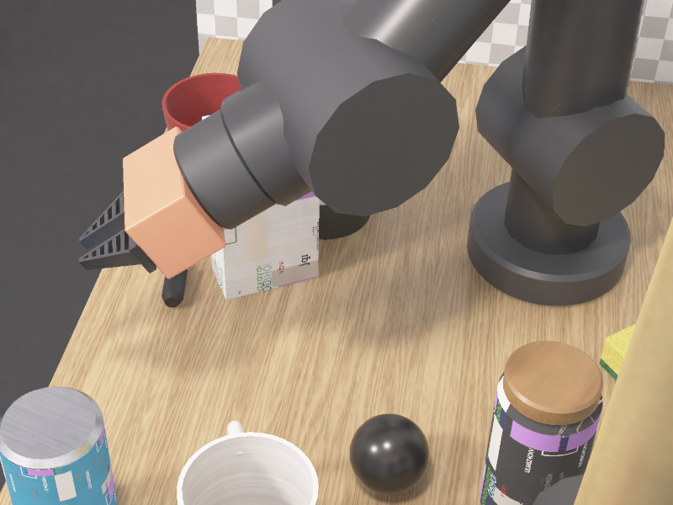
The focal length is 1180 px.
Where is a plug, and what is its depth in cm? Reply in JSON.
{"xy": [174, 289], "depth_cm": 97.3}
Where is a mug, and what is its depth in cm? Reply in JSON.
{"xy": [248, 472], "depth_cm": 77.7}
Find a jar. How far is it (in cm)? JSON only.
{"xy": [541, 422], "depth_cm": 73.6}
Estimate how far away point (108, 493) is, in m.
0.765
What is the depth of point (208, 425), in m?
0.890
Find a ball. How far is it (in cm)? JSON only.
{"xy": [389, 454], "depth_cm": 80.9}
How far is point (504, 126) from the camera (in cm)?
94.3
